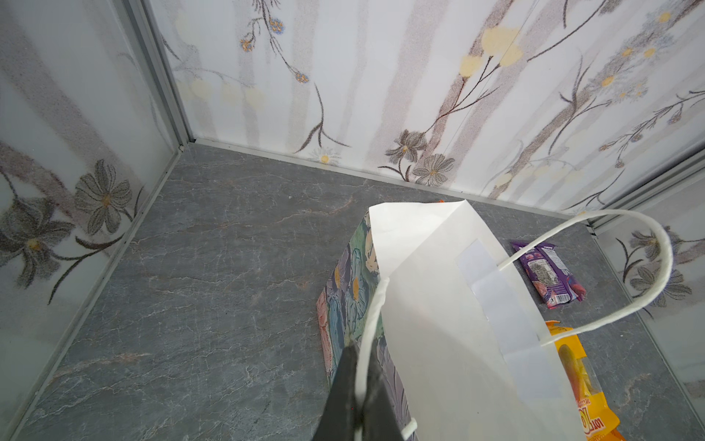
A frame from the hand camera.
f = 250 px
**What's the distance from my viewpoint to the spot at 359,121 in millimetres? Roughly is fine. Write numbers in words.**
Five hundred twenty-eight millimetres

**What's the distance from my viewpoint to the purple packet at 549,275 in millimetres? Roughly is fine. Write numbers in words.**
Five hundred fifty-four millimetres

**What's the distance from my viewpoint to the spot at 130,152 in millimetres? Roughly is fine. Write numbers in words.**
Four hundred ten millimetres

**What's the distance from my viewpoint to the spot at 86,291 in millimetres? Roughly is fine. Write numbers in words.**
Three hundred thirty-seven millimetres

